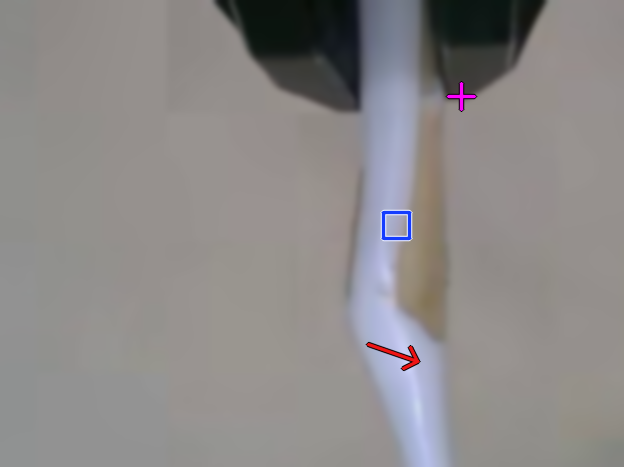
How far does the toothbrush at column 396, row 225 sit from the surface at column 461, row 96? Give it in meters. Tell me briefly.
Straight line: 0.017 meters.
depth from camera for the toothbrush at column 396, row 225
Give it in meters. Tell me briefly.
Maybe 0.092 meters.
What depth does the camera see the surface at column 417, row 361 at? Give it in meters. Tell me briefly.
Depth: 0.101 meters.
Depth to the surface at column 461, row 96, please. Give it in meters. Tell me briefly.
0.082 meters, roughly.
